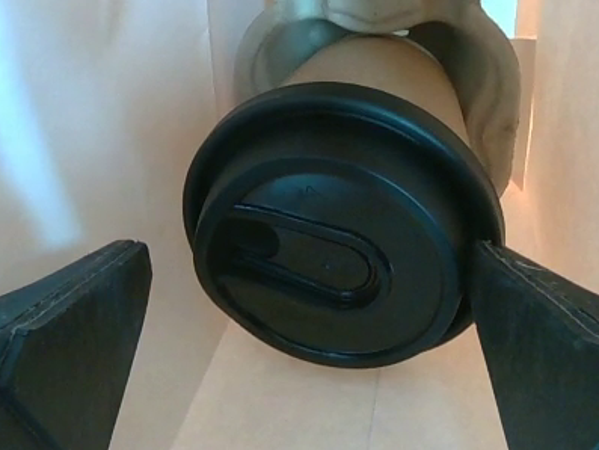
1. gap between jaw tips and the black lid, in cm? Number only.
1.5
